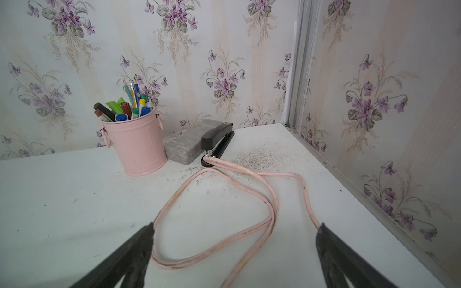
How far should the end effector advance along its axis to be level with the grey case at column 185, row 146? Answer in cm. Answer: 25.6 centimetres
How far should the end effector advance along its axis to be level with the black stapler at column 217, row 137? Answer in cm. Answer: 26.0 centimetres
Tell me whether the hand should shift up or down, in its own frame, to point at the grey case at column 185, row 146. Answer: down
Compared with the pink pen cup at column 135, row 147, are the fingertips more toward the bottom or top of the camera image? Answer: bottom
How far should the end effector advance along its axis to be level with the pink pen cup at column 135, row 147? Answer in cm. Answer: 20.9 centimetres
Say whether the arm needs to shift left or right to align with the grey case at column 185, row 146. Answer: left
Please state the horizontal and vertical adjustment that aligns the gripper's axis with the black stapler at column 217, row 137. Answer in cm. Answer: 3.5 centimetres left; 6.0 centimetres down
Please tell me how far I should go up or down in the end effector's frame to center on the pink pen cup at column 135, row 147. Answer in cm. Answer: 5.7 centimetres down
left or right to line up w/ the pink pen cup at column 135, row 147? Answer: left
